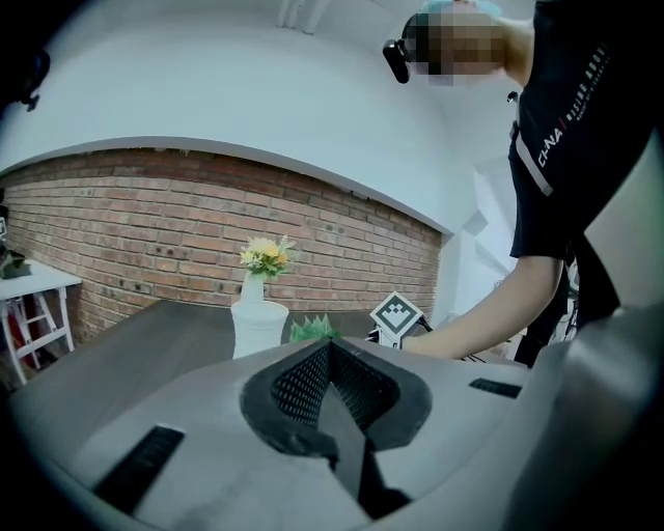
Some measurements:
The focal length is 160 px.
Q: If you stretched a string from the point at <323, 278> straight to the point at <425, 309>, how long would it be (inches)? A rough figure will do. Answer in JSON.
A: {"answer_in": 41}
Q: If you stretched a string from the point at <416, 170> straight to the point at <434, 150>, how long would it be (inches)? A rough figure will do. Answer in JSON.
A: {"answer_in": 18}
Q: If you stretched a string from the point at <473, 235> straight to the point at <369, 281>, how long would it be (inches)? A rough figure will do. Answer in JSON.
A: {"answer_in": 51}
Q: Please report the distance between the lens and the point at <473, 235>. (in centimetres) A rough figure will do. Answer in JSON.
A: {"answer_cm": 125}
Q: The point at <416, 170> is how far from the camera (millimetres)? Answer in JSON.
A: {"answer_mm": 914}
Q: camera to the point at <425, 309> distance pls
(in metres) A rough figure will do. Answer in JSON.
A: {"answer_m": 1.25}
